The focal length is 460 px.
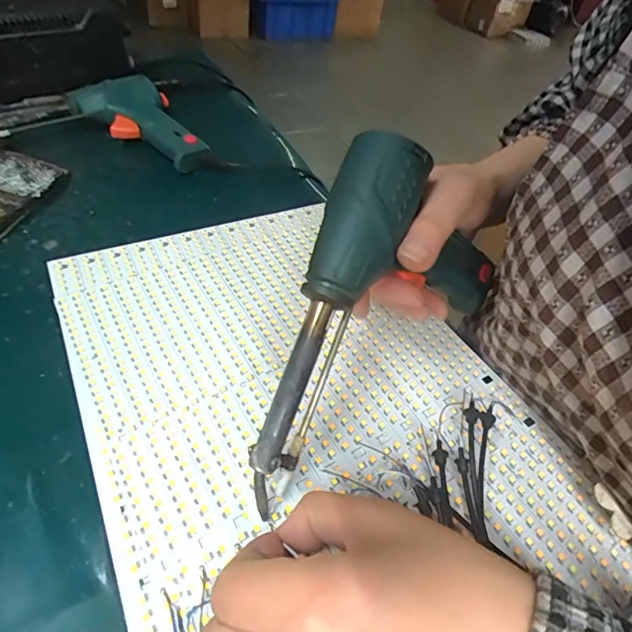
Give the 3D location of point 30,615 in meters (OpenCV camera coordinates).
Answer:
(-0.132, 0.138, 0.210)

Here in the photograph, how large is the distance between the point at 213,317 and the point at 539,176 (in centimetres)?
21.2

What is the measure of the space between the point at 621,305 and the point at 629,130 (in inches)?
2.86

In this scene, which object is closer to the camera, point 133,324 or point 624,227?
point 624,227

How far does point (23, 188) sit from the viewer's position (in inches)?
15.42

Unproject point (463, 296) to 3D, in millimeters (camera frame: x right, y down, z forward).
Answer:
(97, -13, 299)

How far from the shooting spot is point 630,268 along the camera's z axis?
18.5cm

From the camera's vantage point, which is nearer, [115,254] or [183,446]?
[183,446]

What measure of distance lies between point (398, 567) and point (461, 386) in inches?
6.40

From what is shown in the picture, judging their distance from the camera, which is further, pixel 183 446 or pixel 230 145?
pixel 230 145

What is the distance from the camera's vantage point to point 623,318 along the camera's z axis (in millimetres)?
185

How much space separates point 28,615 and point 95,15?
1.765ft

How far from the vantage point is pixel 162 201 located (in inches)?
16.98

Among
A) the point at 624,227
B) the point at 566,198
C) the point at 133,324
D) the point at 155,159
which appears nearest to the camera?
the point at 624,227

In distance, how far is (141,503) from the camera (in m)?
0.227

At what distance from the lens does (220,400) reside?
270 mm

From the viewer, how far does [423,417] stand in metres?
0.279

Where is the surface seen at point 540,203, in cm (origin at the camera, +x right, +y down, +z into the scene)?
(11.1, -5.6, 22.4)

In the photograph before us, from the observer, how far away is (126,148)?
462mm

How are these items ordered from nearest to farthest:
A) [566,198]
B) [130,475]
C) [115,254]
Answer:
[566,198]
[130,475]
[115,254]

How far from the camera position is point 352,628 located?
0.458 ft

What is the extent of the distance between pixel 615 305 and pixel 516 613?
0.123m

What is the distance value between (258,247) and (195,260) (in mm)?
51
